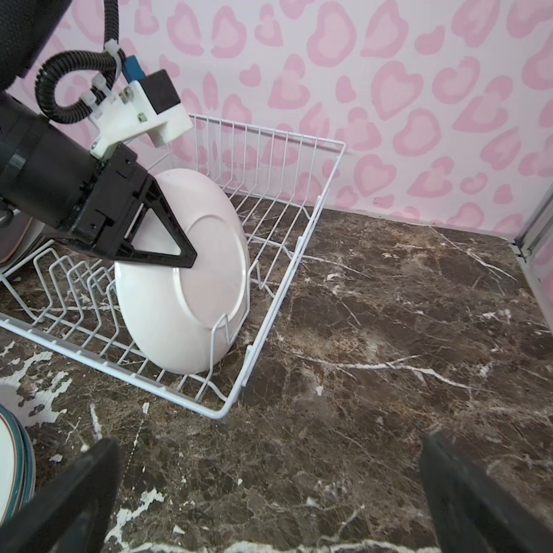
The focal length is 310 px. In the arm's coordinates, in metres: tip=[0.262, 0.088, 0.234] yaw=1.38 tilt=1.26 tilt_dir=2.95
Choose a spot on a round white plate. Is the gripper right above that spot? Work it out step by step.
Round white plate: pixel (174, 302)
Going straight down, the gripper lands: below the image
Offset right in the image ≈ -0.078 m
Offset up in the image ≈ 0.148 m
Image right, in the arm's axes = (cos(yaw), sin(yaw)) = (cos(1.38), sin(1.38)) = (0.190, 0.982)
Image up, in the arm's axes = (-sin(yaw), cos(yaw)) = (-0.982, 0.190)
Move = offset right × image right + offset up × image up = -0.078 × (0.190, 0.982) + 0.148 × (-0.982, 0.190) = (-0.160, -0.048) m
New position = tip + move = (0.262, 0.088) + (-0.160, -0.048) = (0.102, 0.040) m
Length of the move = √((-0.160)² + (-0.048)²) = 0.167 m
Lined up (within 0.02 m)? 0.167 ≥ 0.02, so no
